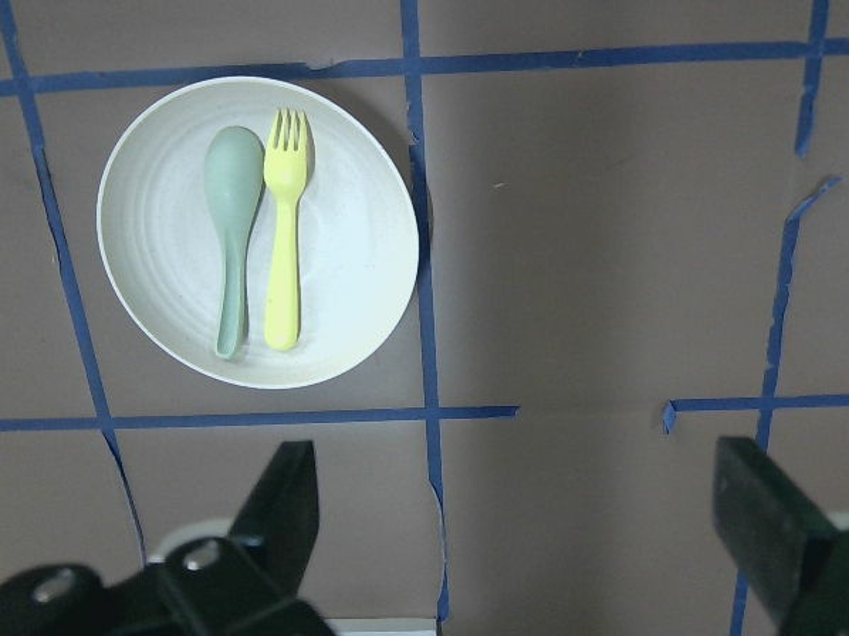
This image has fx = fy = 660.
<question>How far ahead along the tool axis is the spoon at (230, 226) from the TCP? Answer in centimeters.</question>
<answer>approx. 26.8 cm</answer>
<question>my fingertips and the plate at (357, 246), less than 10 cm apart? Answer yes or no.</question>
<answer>no</answer>
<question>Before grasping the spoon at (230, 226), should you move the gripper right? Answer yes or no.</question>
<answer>no</answer>
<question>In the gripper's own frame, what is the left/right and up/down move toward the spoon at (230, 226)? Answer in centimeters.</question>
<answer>16.6 cm to the left, 2.6 cm up</answer>
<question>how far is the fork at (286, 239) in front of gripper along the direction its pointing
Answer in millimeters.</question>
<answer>approx. 271 mm</answer>
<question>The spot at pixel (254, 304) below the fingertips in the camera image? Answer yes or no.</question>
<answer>no</answer>
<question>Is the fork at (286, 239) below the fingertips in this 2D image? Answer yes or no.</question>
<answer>no</answer>
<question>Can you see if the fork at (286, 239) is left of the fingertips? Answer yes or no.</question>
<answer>yes</answer>
